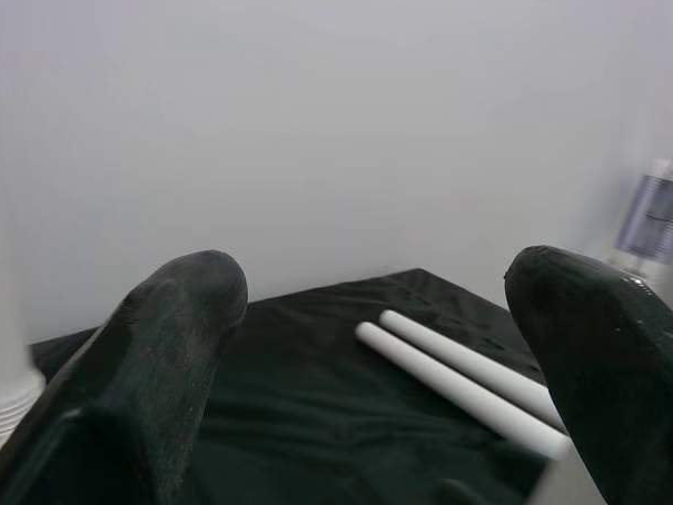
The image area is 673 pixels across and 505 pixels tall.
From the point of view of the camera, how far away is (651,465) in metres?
0.06

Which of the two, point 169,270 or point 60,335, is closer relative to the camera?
point 169,270

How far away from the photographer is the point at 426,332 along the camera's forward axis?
593 mm

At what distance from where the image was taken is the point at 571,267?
8.2cm

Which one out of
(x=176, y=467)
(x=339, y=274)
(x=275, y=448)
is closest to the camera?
(x=176, y=467)

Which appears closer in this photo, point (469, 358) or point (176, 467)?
point (176, 467)

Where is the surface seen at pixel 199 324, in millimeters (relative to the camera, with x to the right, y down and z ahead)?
(-23, 12, 76)

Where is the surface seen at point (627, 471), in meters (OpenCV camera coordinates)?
(0.043, 0.032, 0.066)

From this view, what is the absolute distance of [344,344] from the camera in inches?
23.03

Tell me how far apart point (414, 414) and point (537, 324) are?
0.43 meters

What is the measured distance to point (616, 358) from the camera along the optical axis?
6.6cm

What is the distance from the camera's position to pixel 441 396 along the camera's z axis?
510 millimetres

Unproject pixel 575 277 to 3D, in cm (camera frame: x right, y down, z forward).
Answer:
(4.2, 0.4, 7.8)

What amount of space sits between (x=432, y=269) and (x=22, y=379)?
2.381ft

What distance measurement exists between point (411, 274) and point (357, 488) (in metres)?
0.54

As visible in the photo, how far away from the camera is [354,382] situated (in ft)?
1.68

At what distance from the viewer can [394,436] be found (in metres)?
0.45

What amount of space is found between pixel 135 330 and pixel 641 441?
0.07 meters

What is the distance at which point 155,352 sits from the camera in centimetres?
6.3

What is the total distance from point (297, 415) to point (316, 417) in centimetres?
1.9

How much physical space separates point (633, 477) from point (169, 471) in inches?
2.68

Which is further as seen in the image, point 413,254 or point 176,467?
point 413,254

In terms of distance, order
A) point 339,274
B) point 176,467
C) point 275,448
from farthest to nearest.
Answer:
point 339,274
point 275,448
point 176,467
